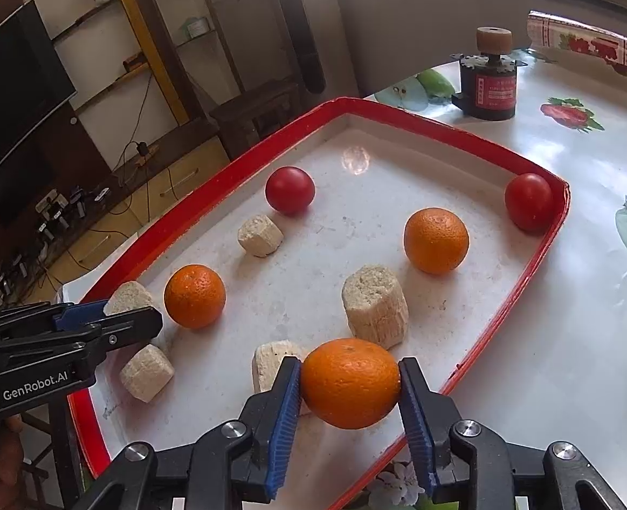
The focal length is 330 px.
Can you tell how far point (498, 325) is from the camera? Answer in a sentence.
Point (498, 325) lies at roughly 11.8 cm from the camera.
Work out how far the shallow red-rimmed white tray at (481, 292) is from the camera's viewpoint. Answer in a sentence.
The picture puts the shallow red-rimmed white tray at (481, 292) at a depth of 15.8 cm.
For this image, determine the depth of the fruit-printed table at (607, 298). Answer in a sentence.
The depth of the fruit-printed table at (607, 298) is 13.0 cm.
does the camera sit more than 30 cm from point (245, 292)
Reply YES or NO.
NO.
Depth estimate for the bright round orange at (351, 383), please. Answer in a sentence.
In camera coordinates, the bright round orange at (351, 383) has a depth of 10.0 cm.
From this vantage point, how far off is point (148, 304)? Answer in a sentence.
The camera is separated from point (148, 304) by 18.9 cm.
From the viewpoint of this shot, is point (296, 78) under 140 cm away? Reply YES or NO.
NO.
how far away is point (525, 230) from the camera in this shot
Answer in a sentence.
Point (525, 230) appears at a camera distance of 17.3 cm.
